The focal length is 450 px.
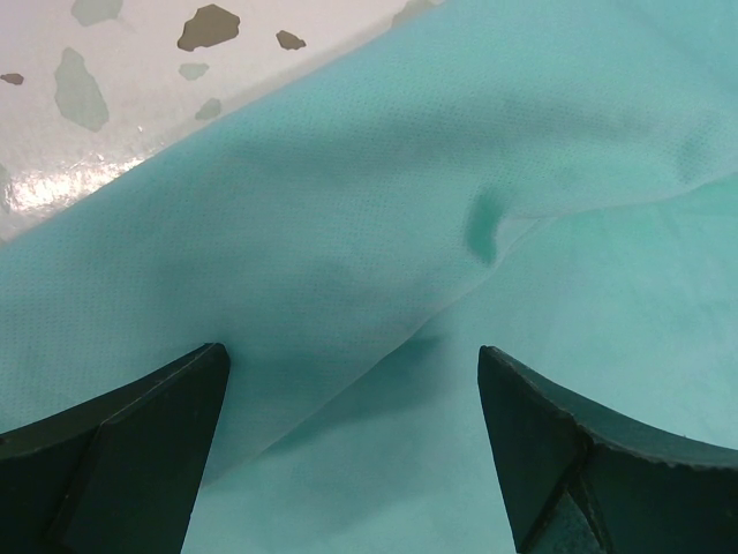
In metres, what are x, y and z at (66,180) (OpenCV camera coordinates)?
(-0.092, -0.030, 0.132)

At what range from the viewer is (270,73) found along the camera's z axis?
139mm

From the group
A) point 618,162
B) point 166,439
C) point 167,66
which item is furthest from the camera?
point 618,162

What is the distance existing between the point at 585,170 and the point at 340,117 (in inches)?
3.34

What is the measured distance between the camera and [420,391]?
17.3cm

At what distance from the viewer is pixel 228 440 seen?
155mm

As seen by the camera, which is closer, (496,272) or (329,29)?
(329,29)

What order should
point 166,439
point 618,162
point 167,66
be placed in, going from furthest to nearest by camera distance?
1. point 618,162
2. point 167,66
3. point 166,439

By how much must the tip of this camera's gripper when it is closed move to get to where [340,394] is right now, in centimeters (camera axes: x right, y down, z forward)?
(-0.5, 1.7, 1.7)

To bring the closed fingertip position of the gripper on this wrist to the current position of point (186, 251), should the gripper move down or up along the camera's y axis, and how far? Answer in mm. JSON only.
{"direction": "up", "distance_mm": 34}

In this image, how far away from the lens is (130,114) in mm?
132

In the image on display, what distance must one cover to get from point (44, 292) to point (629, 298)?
0.212 meters

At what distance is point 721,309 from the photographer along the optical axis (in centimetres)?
20.1

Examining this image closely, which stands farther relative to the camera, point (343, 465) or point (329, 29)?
point (343, 465)

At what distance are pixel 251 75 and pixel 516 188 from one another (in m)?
0.093

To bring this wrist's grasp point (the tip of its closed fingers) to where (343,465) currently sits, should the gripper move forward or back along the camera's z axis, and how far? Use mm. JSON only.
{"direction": "forward", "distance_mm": 23}

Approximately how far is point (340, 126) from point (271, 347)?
75 millimetres

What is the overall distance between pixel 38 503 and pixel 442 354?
0.131 metres

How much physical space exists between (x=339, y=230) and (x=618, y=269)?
0.118m

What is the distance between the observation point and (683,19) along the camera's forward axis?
6.37 inches

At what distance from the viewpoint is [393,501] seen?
179 mm

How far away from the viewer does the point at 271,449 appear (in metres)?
0.163

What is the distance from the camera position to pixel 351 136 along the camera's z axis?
13.8 cm

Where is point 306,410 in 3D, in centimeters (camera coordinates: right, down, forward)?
(-2.5, 4.6, 15.8)

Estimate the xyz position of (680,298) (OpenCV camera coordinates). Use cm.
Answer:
(13.3, 0.8, 19.4)

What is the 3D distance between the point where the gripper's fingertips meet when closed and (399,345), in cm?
2.0
